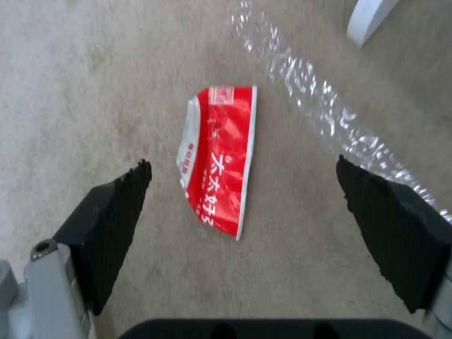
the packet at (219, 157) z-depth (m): 0.318
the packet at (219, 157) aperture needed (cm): 9.5
